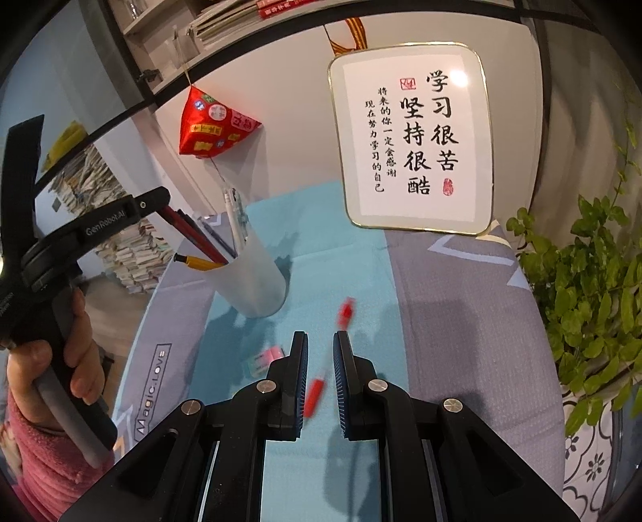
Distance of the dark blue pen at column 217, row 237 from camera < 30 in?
Yes.

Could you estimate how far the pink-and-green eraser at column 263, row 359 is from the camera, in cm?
Approximately 24.0 cm.

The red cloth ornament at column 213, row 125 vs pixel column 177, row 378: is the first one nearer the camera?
No.

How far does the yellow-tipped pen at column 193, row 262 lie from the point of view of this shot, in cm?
Approximately 22.7 cm.

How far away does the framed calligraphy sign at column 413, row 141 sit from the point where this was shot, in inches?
Approximately 9.5 in.

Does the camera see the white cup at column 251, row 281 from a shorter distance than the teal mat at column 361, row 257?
Yes.

